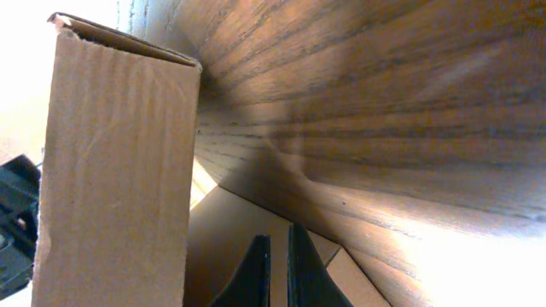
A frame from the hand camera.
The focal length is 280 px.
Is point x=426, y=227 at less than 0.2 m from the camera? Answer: yes
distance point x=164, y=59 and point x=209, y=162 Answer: 0.149 m
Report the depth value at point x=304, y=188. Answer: 0.109 m
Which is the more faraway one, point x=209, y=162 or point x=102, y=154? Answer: point x=209, y=162
